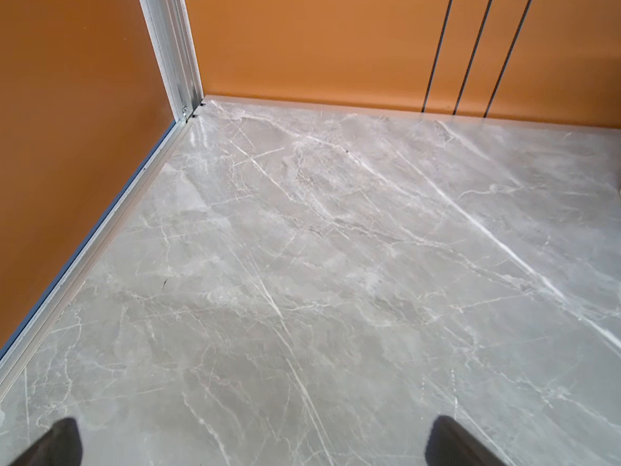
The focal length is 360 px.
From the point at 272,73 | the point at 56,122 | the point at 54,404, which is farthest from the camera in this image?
the point at 272,73

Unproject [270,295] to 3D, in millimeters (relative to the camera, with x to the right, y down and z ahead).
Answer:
(-36, 49, 301)

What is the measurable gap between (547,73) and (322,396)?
1.377 ft

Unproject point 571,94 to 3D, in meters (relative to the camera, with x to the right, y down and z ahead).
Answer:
(0.290, -0.147, 0.459)

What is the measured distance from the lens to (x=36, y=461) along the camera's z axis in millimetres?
69

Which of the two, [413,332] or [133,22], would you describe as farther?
[133,22]

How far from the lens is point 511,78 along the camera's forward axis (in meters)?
0.458

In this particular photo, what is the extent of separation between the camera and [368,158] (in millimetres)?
412

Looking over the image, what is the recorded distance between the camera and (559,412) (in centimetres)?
25.4

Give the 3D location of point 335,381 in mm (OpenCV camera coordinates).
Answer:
(15, 97, 259)

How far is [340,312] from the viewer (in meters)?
0.293

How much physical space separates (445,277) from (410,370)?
85 millimetres

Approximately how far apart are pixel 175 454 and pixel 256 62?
0.449 m

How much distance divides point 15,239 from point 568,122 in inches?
24.14

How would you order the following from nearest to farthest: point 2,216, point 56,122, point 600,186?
point 2,216, point 56,122, point 600,186

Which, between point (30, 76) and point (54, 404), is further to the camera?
point (30, 76)

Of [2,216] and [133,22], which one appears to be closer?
[2,216]

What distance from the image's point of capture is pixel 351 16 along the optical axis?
43.5 centimetres

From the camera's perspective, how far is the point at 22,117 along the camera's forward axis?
28.4 centimetres

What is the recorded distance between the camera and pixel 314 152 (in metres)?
0.422

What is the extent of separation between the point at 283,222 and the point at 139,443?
209 mm

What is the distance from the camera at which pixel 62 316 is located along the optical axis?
28.1cm

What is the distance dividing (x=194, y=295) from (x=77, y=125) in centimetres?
21.7
